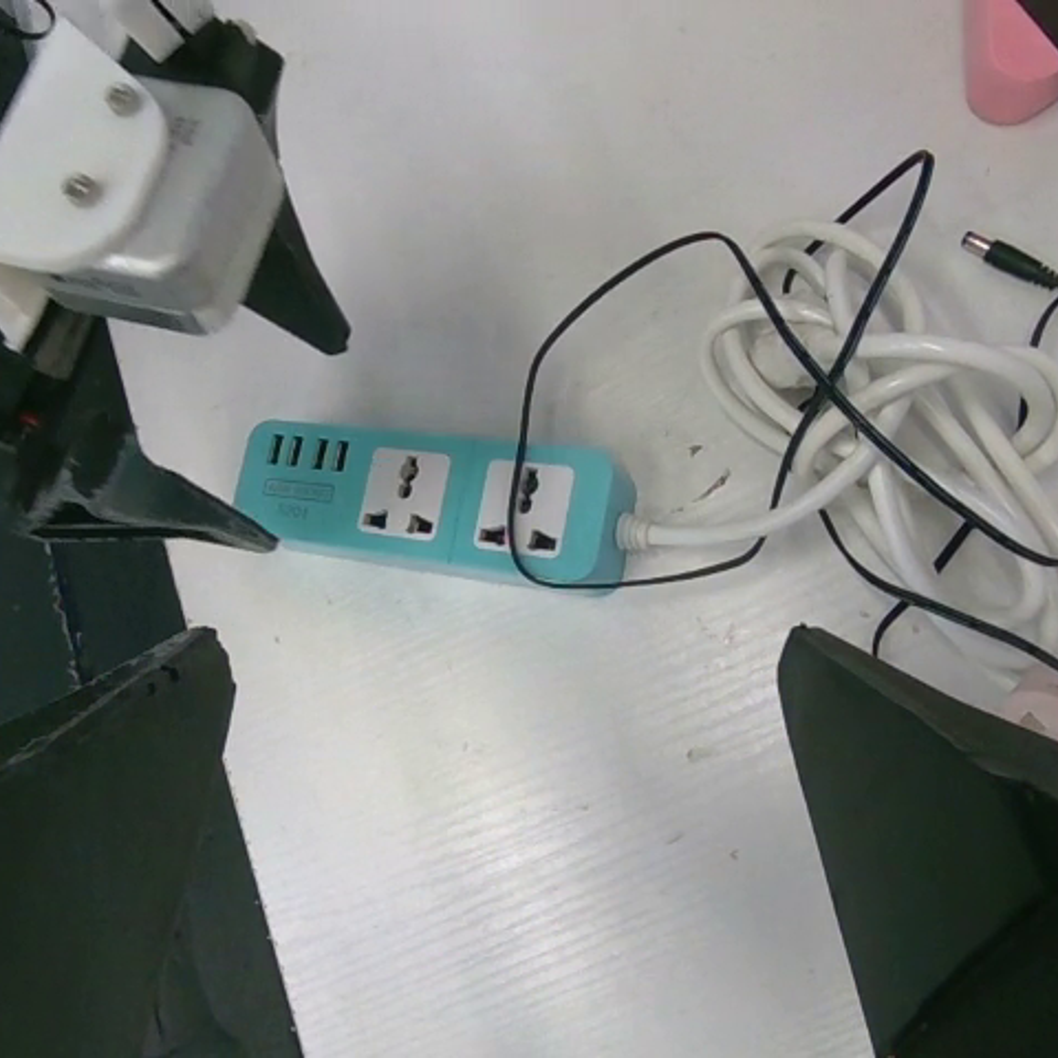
Operator: The teal power strip: how wide, in m? Reply in plain English.
Robot: Somewhere near 0.051 m.
Operator: The teal power strip — depth, in m? Reply in plain English.
Robot: Looks like 0.364 m.
